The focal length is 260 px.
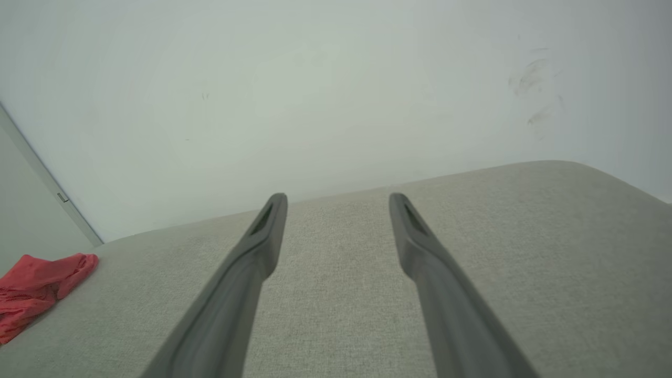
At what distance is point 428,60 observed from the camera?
53.4 centimetres

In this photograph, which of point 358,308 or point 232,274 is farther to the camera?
point 358,308

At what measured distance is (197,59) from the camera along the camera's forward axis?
0.59 m

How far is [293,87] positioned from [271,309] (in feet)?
1.58

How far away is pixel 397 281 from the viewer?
270mm

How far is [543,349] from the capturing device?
0.18 metres

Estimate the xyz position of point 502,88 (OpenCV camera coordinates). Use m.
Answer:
(0.363, -0.211, 0.538)

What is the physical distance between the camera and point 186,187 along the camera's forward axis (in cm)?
74.9

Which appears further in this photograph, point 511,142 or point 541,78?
point 511,142

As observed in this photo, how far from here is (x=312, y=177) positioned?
26.90 inches

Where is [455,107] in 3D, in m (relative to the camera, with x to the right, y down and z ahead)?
(0.272, -0.178, 0.567)

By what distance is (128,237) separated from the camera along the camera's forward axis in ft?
2.02

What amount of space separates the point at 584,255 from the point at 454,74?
42.8cm

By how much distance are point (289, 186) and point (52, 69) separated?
27.84 inches

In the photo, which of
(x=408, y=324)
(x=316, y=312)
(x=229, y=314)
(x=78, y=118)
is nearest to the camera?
(x=229, y=314)

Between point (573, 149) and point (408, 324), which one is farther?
point (573, 149)

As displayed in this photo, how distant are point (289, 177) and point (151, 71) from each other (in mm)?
424

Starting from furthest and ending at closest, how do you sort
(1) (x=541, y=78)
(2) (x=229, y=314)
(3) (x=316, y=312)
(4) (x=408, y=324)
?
(1) (x=541, y=78), (3) (x=316, y=312), (4) (x=408, y=324), (2) (x=229, y=314)

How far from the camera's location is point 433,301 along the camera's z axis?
68 millimetres

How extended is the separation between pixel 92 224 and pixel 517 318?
120.7cm

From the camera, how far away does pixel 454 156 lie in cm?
61.5

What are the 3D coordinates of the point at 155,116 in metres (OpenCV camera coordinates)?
(-0.472, -0.186, 0.663)

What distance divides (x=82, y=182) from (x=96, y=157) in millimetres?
134
